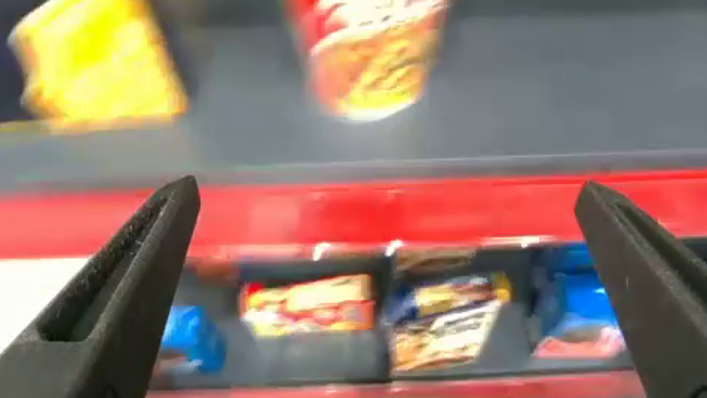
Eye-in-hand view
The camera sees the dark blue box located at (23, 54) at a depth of 23.7 cm.
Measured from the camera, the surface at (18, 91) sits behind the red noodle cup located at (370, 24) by 4.4 cm.
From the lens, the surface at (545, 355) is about 57.2 cm away.
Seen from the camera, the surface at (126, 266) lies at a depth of 9.2 cm.
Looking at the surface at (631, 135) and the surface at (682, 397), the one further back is the surface at (631, 135).
